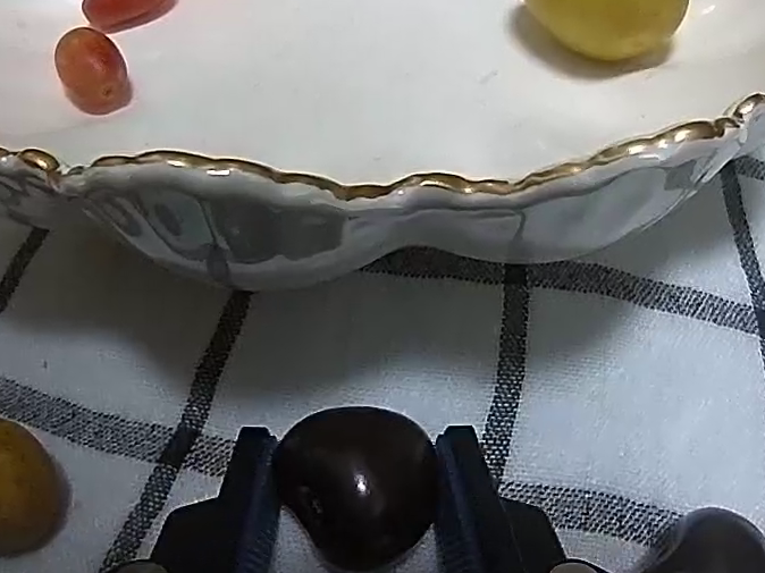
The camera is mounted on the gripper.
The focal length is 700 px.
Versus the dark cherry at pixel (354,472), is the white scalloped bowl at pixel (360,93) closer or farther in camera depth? Farther.
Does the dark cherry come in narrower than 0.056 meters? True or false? True.
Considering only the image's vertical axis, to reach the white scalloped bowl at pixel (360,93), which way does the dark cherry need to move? Up.
